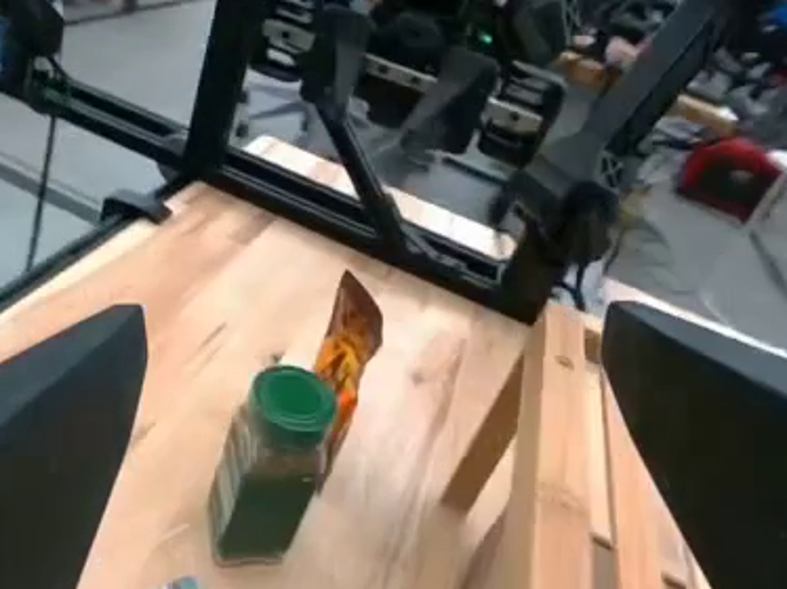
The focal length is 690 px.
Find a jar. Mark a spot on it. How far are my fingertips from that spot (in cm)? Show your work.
Where the fingertips would meet: pixel (377, 346), depth ≈ 10.9 cm
Jar: pixel (272, 461), depth ≈ 33.1 cm
Forward = object depth − fingertip depth = 33.1 − 10.9 = 22.2 cm
Right of the fingertips ≈ -2.9 cm
Down from the fingertips ≈ 9.4 cm
Distance = √(forward² + right² + down²) = √(22.2² + (-2.9)² + 9.4²) = 24.3 cm
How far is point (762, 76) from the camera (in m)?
3.59
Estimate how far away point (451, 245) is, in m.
0.72
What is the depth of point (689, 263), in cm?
290.5
